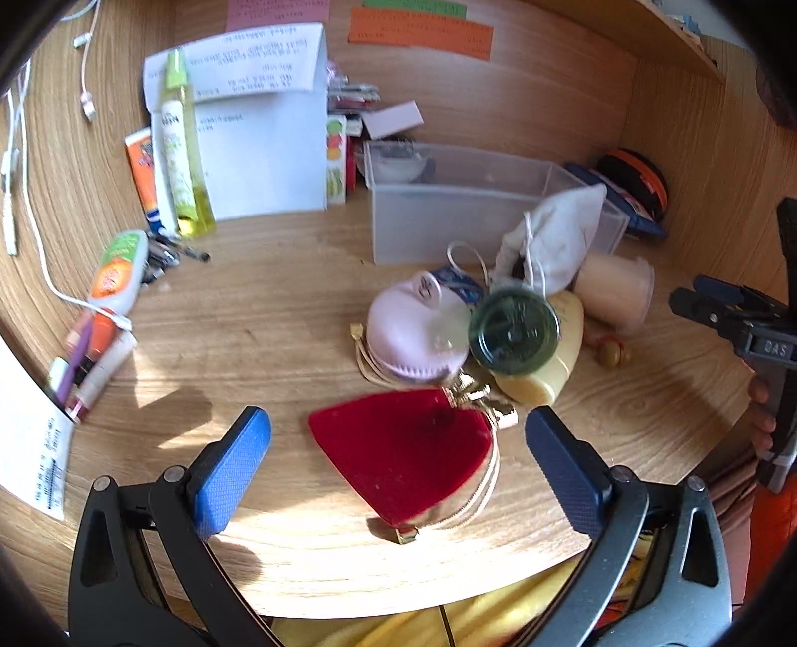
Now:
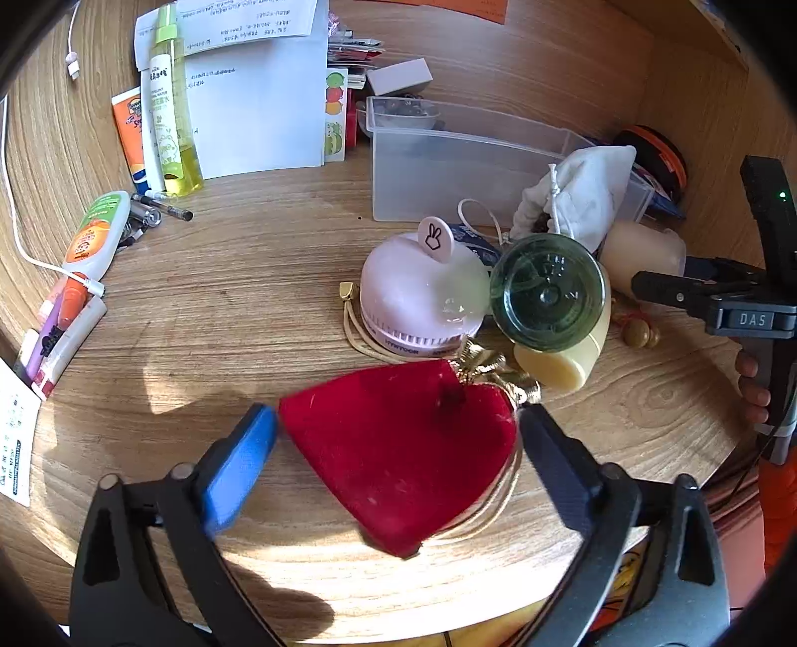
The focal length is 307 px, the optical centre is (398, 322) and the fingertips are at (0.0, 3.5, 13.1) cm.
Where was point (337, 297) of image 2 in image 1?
[348, 336]
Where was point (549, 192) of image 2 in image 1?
[524, 238]
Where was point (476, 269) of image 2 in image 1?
[460, 312]
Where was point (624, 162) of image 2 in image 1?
[595, 203]
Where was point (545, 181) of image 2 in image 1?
[521, 228]
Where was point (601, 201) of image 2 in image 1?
[571, 242]
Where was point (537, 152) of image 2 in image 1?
[517, 196]
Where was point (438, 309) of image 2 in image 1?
[431, 346]
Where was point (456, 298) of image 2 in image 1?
[445, 337]
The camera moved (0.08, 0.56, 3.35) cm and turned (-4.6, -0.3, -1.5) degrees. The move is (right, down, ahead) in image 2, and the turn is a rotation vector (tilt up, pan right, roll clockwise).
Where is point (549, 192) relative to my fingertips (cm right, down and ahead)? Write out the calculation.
In image 1: (524, 238)
Lens distortion: too large to triangulate
Depth ≈ 14.5 cm
Right of the camera ≈ 8.4 cm
Down from the camera ≈ -7.3 cm
From the fingertips = (right, down, depth) - fingertips = (8.4, -7.3, 14.5) - (0.0, 3.5, 13.1) = (8.4, -10.8, 1.4) cm
Is that point where the fingertips would close? no
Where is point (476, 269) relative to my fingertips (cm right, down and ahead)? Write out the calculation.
In image 1: (460, 312)
Lens distortion: too large to triangulate
Depth ≈ 13.3 cm
Right of the camera ≈ 3.5 cm
Down from the camera ≈ -2.4 cm
From the fingertips = (right, down, depth) - fingertips = (3.5, -2.4, 13.3) - (0.0, 3.5, 13.1) = (3.5, -5.9, 0.2) cm
Is that point where the fingertips would close? no
